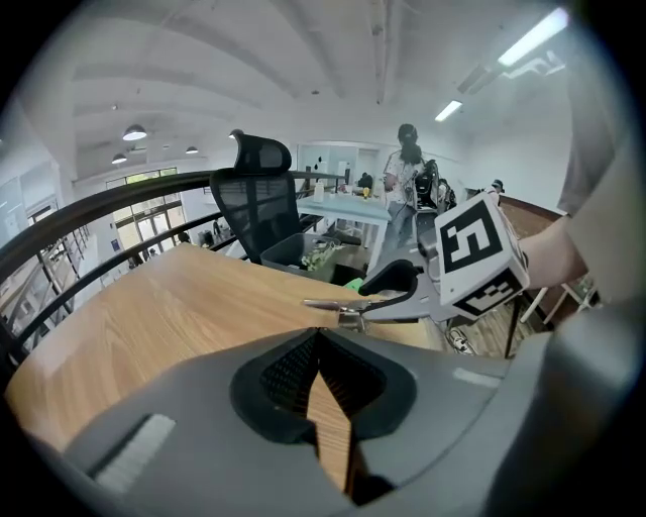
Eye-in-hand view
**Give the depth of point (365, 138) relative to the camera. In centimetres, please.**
405.7 cm

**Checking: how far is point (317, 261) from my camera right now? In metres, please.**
0.747 m

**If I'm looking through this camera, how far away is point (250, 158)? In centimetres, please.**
50.0 cm

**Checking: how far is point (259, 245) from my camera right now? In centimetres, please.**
62.2 cm

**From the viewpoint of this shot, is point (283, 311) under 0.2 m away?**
no

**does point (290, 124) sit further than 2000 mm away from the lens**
yes

